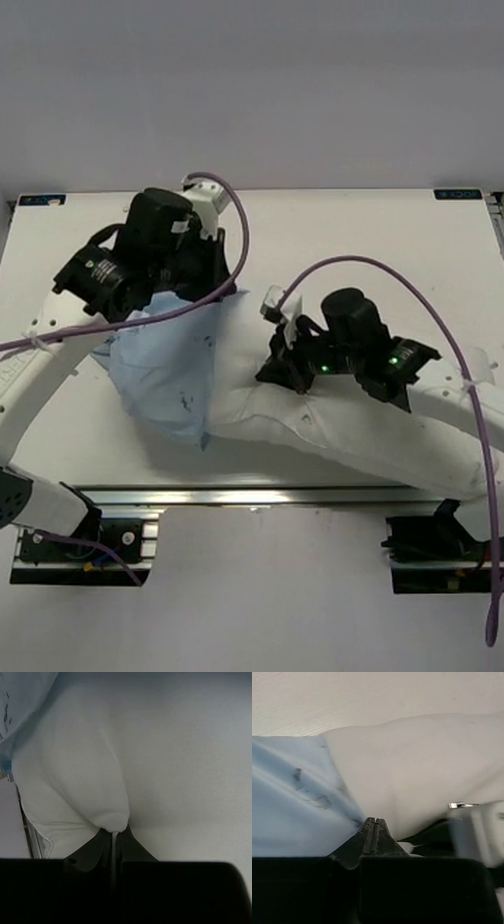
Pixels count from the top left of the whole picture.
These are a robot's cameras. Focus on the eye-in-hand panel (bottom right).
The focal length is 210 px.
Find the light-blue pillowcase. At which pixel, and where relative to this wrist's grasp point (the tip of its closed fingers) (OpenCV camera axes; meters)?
(272, 803), offset (-0.161, -0.010, 0.170)

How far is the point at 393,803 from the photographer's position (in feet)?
1.24

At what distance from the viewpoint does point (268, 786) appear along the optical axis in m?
0.32

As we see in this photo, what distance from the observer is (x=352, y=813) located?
1.147ft

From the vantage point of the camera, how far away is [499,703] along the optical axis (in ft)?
1.82

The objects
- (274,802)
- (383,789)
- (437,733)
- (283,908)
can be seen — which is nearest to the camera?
(283,908)

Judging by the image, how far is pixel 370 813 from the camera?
35.9 centimetres

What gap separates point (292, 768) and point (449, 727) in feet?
1.18

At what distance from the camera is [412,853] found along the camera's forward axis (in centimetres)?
26.4

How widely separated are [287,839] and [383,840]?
26.4cm

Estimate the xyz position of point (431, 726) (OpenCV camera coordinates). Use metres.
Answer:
(0.123, -0.165, 0.471)

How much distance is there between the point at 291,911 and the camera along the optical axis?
30 millimetres

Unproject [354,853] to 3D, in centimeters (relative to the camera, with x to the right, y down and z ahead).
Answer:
(-0.9, 2.3, 8.4)

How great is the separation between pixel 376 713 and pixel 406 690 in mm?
93

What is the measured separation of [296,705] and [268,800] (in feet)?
0.64

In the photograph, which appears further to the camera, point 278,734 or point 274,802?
point 278,734

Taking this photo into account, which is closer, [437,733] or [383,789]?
[383,789]

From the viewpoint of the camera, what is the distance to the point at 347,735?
414 millimetres
